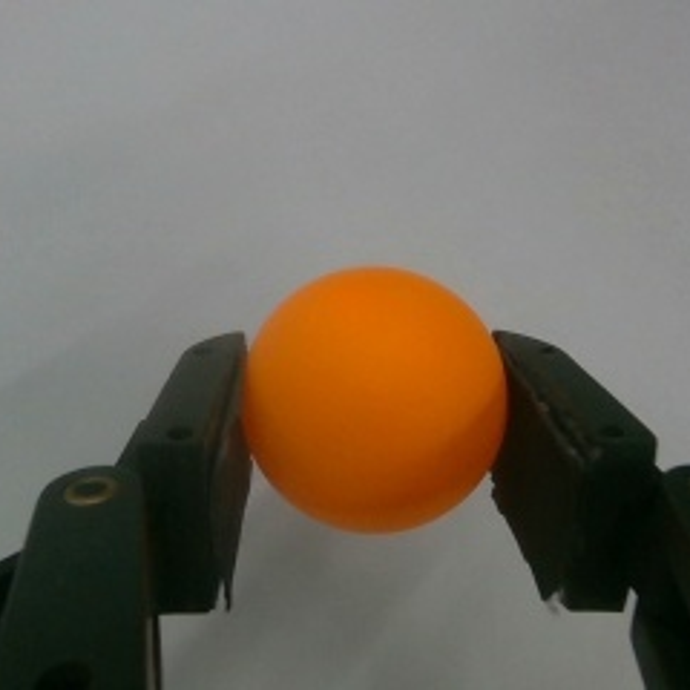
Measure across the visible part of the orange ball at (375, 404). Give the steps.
Physical span ~ 3.3 cm
Edge pixels: (375, 268), (375, 530)
Span in the image = 530 - 268 = 262 px
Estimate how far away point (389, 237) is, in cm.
19.3
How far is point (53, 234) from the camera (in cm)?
16.7
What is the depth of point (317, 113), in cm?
21.2
